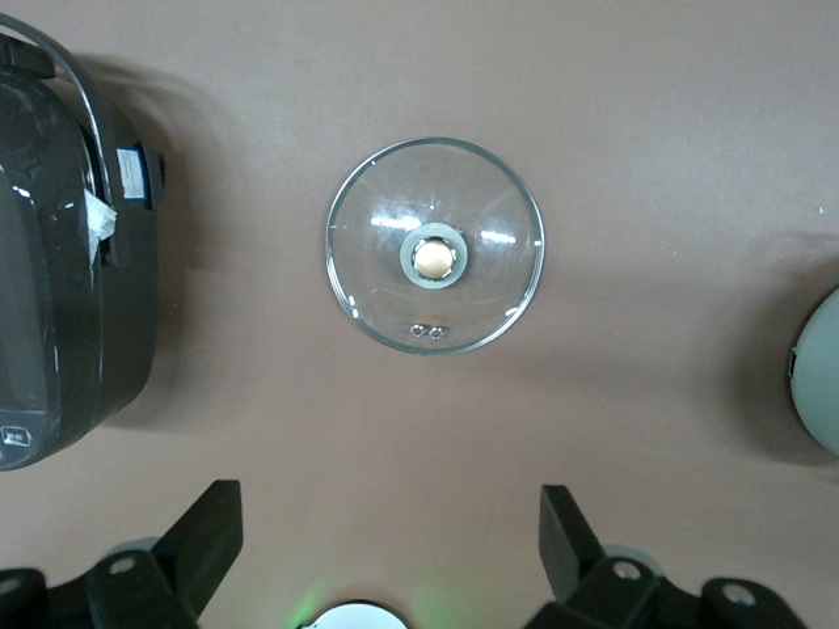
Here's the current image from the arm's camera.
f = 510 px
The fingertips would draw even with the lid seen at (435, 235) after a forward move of 370 mm.
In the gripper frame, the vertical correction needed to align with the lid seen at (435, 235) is 117 mm up.
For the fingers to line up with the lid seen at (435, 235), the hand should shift 22 mm right.
